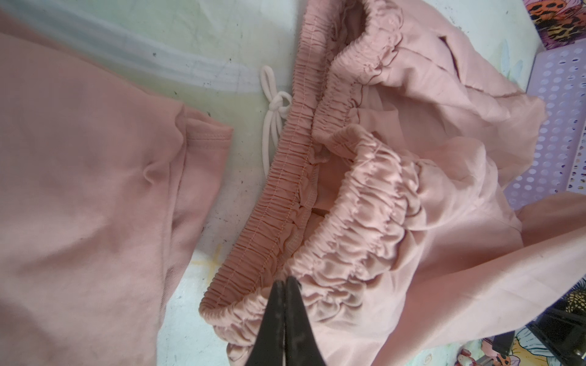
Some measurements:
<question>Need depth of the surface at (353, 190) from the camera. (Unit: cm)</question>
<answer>~10.7 centimetres</answer>
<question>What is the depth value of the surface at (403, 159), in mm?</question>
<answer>~110 millimetres</answer>
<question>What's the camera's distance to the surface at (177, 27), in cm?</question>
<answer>~13.0 centimetres</answer>
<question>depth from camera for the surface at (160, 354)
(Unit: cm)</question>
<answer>~15.5 centimetres</answer>
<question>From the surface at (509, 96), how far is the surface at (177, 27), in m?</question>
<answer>~0.407 metres</answer>
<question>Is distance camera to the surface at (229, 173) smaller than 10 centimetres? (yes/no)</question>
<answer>no</answer>
